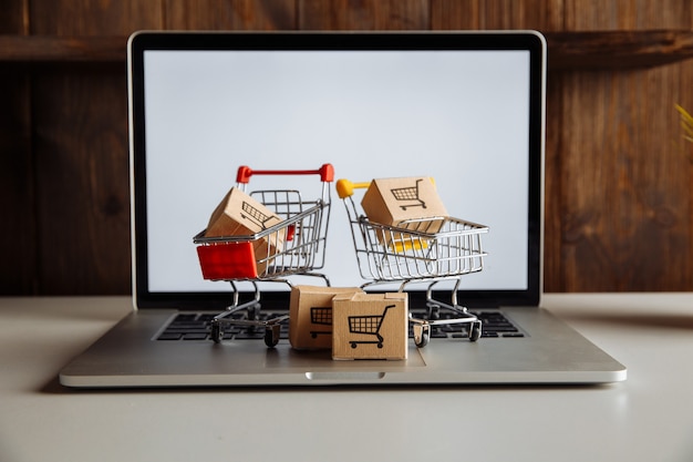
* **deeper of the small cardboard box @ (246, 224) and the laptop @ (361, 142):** laptop
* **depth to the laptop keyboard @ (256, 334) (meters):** 0.935
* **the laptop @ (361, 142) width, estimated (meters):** 0.352
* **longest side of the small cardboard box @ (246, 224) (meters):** 0.057
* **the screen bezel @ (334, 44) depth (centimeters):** 105.2
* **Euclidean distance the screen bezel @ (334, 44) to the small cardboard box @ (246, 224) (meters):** 0.222
